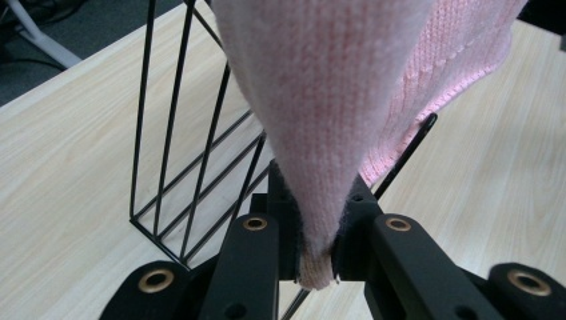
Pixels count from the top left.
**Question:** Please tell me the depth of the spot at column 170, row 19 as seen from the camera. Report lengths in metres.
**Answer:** Roughly 0.424 m from the viewpoint.

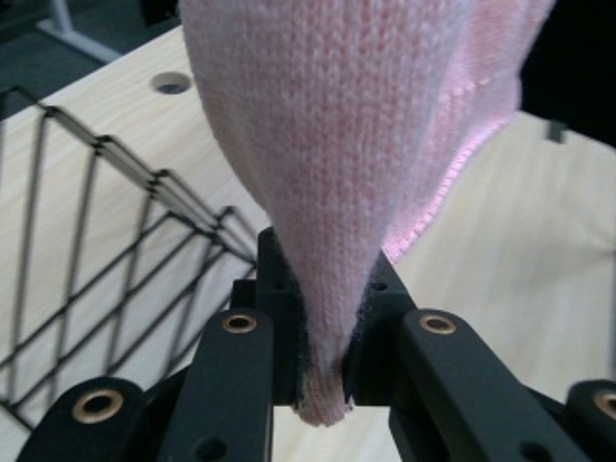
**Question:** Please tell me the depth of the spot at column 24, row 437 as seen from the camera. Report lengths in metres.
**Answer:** Roughly 0.247 m from the viewpoint.

